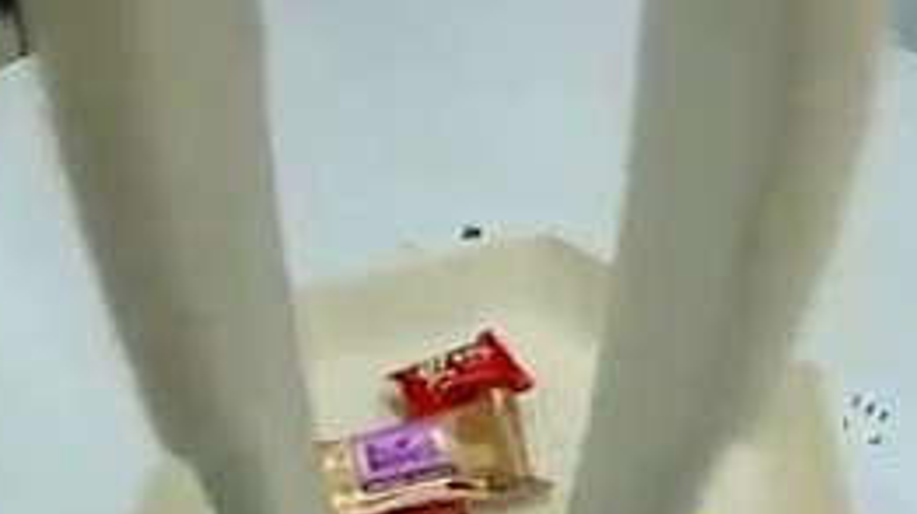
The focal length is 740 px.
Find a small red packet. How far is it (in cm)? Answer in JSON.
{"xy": [453, 379], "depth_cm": 23.7}
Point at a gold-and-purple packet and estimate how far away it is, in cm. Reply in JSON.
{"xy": [460, 452], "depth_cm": 21.0}
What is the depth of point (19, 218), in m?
0.353
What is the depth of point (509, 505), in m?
0.213
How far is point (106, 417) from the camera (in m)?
0.249
